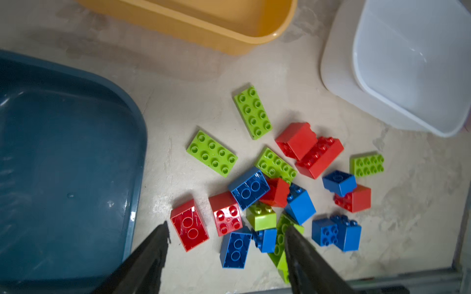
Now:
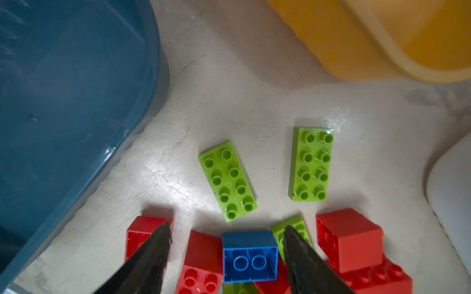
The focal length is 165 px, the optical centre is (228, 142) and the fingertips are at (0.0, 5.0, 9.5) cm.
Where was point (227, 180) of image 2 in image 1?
[211, 152]
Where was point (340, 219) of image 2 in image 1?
[287, 132]
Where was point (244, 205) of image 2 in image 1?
[229, 160]
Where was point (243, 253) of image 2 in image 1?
[243, 186]
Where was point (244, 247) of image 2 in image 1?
[242, 182]
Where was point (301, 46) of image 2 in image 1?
[208, 49]
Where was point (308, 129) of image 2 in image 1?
[239, 94]
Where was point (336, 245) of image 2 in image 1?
[289, 147]
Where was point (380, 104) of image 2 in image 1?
[272, 53]
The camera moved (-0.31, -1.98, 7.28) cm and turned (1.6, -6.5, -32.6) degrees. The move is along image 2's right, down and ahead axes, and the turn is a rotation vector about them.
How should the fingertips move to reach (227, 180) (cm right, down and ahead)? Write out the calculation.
Same point in image 1: (211, 152)
Lens distortion: small
Without the rotation = (211, 152) rotated by (-1.6, 6.5, 32.6) degrees = (225, 151)
Shift in y = 151 − 180 = -29 px
Pixels from centre = 151 − 142 = 9 px
Depth = (focal length × move down − pixels from centre × move ahead) ÷ shift = (165 × (-1.98) − 9 × 7.28) ÷ (-29) = (-326.7 − 65.52) ÷ (-29) = -392.22 ÷ (-29) = 13.5 cm
Right of the camera ≈ -0.1 cm
Down from the camera ≈ 2.9 cm
From the fingertips = (right, down, depth) − fingertips = (-0.1, 2.9, 13.5) − (0.0, 5.0, 9.5) = (-0.1, -2.1, 4.0) cm
Between the fingers? no
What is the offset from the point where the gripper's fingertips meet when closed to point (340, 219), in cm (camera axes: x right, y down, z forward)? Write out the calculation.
Same point in image 1: (287, 132)
Lens distortion: small, but non-square pixels can throw off triangulation
Estimated depth ≈ 15.6 cm
Right of the camera ≈ 10.7 cm
Down from the camera ≈ 6.8 cm
From the fingertips = (right, down, depth) − fingertips = (10.7, 6.8, 15.6) − (0.0, 5.0, 9.5) = (10.7, 1.8, 6.1) cm
Between the fingers? no
